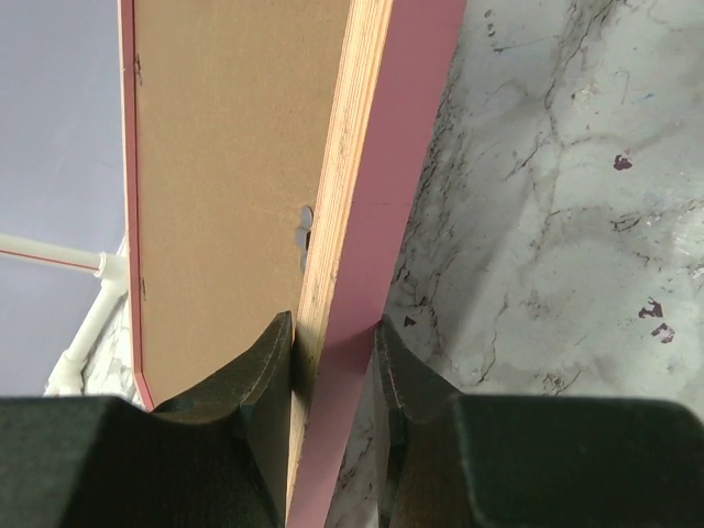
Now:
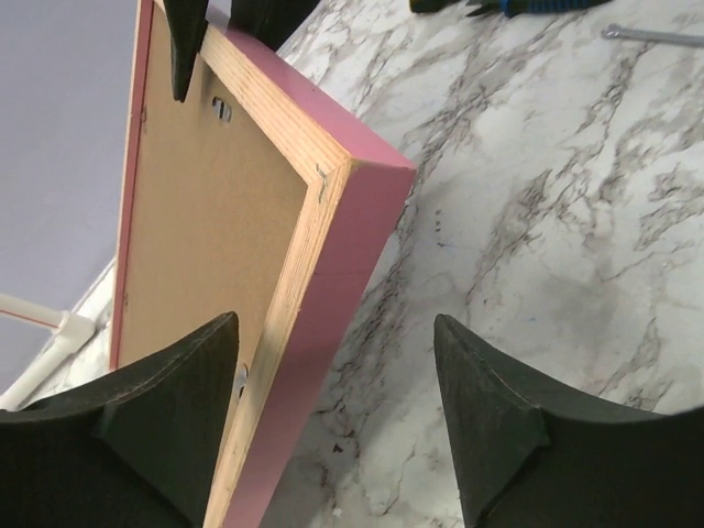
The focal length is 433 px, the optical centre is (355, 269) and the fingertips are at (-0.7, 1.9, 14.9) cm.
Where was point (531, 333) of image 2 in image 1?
[651, 114]
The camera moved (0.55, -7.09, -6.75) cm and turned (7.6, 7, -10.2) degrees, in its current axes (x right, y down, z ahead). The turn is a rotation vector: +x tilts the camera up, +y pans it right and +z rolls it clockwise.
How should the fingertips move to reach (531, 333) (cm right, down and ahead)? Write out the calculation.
Same point in image 1: (651, 114)
Lens distortion: small
Without the rotation = (651, 114) rotated by (-7.6, -7, 10.2) degrees = (587, 229)
Parallax in y = 229 − 333 = -104 px
Pixels from centre = 229 − 269 = -40 px
Depth = (focal length × move down − pixels from centre × move ahead) / parallax = (433 × (-7.09) − (-40) × (-6.75)) / (-104) = (-3069.97 − 270) / (-104) = -3339.97 / (-104) = 32.1 cm
Right of the camera ≈ 13.2 cm
Down from the camera ≈ 4.8 cm
From the fingertips = (right, down, depth) − fingertips = (13.2, 4.8, 32.1) − (-0.7, 1.9, 14.9) = (13.9, 2.9, 17.2) cm
Between the fingers? no
